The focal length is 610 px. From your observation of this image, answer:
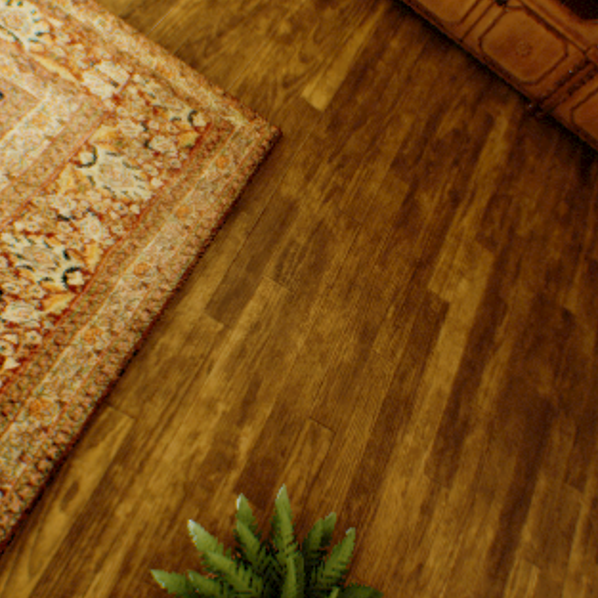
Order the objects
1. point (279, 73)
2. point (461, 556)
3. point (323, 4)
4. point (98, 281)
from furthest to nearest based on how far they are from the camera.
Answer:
point (323, 4)
point (279, 73)
point (461, 556)
point (98, 281)

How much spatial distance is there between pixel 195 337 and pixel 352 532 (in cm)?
103

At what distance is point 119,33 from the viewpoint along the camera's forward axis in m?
2.97

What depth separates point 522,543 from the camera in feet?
9.54

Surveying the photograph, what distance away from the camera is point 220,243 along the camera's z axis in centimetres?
285

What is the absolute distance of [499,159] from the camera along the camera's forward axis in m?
3.68

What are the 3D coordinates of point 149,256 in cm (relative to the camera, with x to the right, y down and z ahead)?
(-63, -19, 267)

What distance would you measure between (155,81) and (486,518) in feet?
8.57

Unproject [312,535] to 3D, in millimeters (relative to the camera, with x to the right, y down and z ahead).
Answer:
(52, 782, 2063)

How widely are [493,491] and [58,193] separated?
241cm

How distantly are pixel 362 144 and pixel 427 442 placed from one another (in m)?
1.62

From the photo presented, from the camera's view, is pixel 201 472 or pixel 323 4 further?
pixel 323 4

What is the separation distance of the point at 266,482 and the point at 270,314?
731mm

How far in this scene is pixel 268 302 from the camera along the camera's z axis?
2836 millimetres

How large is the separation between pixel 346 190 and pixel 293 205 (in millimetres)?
332

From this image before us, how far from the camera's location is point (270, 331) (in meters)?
2.80

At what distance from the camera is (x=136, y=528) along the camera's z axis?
7.76ft

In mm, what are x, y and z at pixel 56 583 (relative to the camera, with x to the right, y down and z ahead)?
(-829, 980, 2229)

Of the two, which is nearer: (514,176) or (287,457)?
(287,457)

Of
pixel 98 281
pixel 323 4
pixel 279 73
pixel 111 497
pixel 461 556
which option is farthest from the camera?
pixel 323 4

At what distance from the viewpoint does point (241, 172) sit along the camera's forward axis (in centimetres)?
295

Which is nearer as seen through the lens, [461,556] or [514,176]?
[461,556]

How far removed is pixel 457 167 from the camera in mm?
3532
